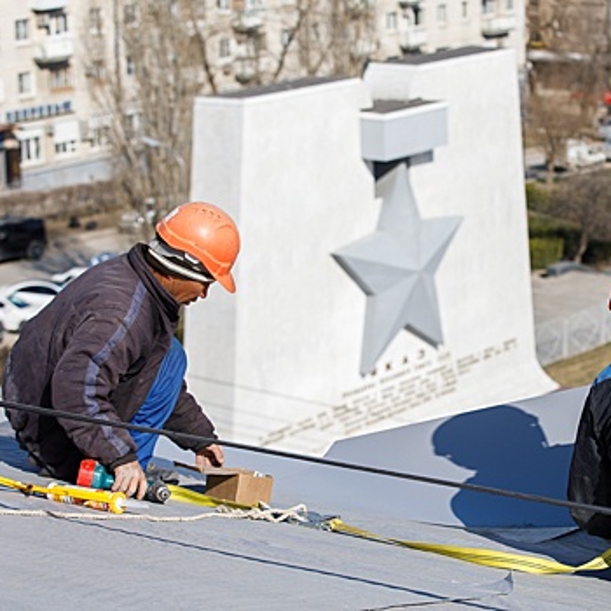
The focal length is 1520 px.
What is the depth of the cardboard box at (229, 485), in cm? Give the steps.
Opposite edges: (194, 468), (273, 482)
Physical size ≈ 24.4 cm
Size in the image = √((273 − 194)² + (482 − 468)²) = 80 px
Depth = focal length × physical size / size in the image = 1520 × 24.4 / 80 = 463.6 cm
